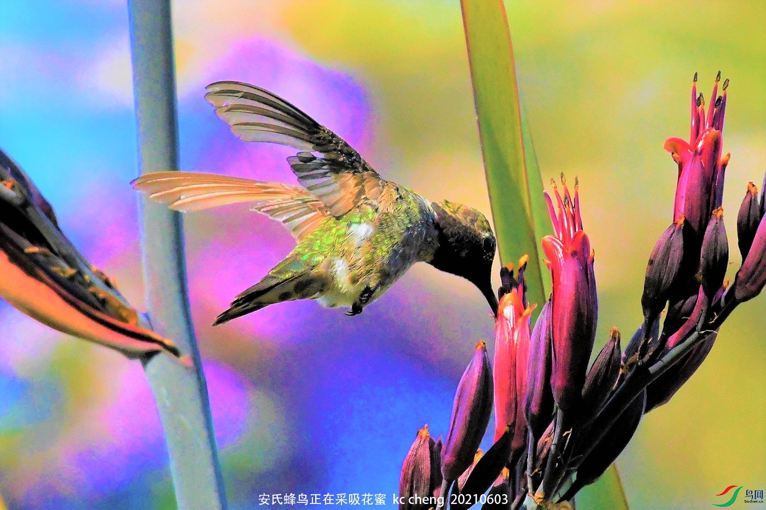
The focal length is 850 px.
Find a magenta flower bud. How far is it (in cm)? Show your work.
Pixel: (570, 299)
Endpoints: (565, 183), (570, 406)
Apparent size = sqrt((570 - 565)^2 + (406 - 183)^2) = 223 px
True size: about 4.9 cm
Depth = focal length * true size / apparent size = 850 * 4.9 / 223 = 18.7 cm
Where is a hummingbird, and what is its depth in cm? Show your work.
Pixel: (330, 213)
Endpoints: (143, 176), (492, 289)
Apparent size = sqrt((492 - 143)^2 + (289 - 176)^2) = 367 px
True size: about 10.8 cm
Depth = focal length * true size / apparent size = 850 * 10.8 / 367 = 25.0 cm
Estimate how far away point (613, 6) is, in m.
0.289
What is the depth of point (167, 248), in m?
0.248
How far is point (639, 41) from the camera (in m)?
0.288
